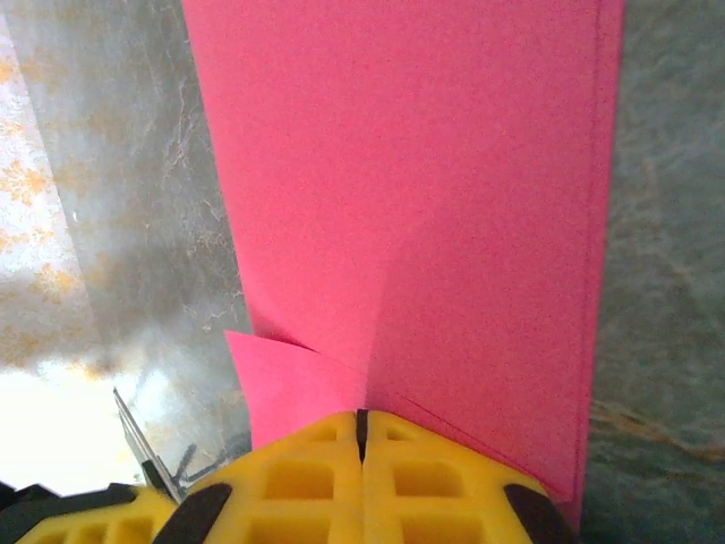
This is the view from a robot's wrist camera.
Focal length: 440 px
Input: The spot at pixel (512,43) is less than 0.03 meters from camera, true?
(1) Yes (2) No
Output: 2
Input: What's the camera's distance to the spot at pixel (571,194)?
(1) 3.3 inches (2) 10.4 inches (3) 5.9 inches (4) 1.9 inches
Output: 4
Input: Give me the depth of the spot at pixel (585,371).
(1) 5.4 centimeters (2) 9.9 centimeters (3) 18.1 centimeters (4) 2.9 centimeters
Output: 1
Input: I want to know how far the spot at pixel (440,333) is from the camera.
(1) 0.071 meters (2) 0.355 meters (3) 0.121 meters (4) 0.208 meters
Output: 1
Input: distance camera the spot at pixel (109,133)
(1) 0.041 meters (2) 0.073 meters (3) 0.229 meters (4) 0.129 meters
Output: 3
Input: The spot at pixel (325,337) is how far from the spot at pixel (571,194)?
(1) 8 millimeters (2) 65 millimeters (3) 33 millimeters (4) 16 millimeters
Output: 2
